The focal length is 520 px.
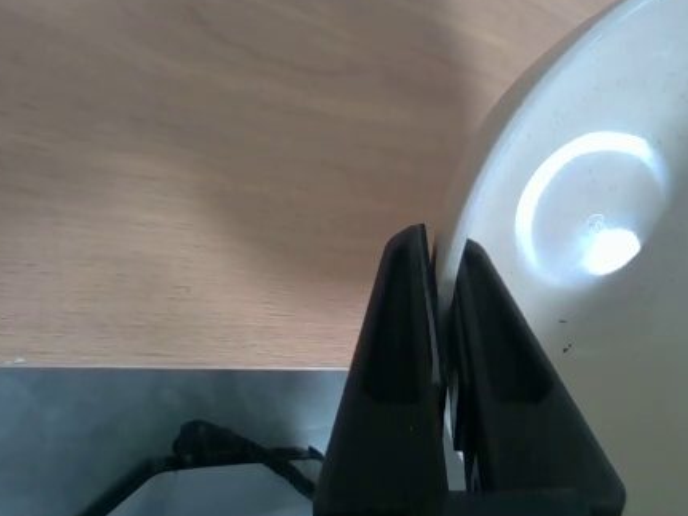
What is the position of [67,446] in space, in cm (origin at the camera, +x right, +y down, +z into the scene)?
(-42.0, 28.8, 82.4)

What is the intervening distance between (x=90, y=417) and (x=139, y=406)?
0.071 metres

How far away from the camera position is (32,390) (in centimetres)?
80.6

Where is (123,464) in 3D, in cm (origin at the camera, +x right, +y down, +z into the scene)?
(-35.1, 33.1, 85.7)

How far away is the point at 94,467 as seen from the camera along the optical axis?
2.754 feet

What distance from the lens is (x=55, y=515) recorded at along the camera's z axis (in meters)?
0.816

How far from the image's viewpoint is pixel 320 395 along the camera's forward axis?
1.008 metres

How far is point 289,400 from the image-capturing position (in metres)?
0.981

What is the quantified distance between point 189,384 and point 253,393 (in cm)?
11.3

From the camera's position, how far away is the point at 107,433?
849 mm

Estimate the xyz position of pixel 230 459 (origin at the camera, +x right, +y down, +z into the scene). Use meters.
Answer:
(-0.154, 0.275, 0.719)

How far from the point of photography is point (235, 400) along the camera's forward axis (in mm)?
938

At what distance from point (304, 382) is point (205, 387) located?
18.2 centimetres

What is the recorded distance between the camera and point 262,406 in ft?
3.145

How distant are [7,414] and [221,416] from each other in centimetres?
30.8

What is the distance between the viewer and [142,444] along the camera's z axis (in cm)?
87.0
